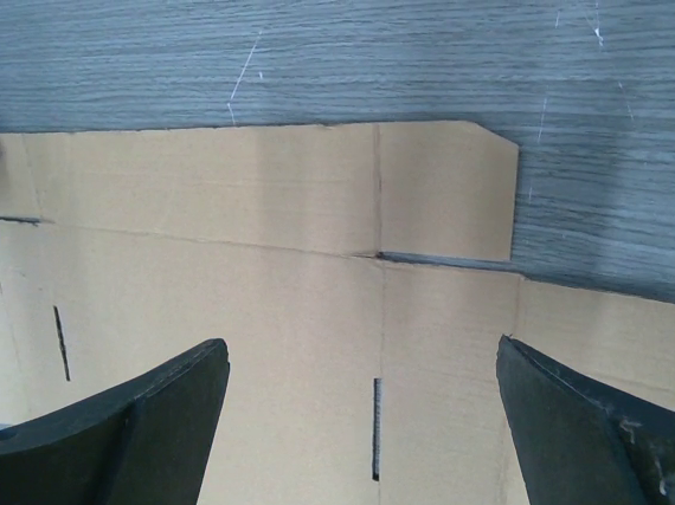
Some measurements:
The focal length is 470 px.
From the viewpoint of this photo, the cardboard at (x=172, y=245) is 27.1 centimeters away.
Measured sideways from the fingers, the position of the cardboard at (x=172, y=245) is 11.0 centimeters left.
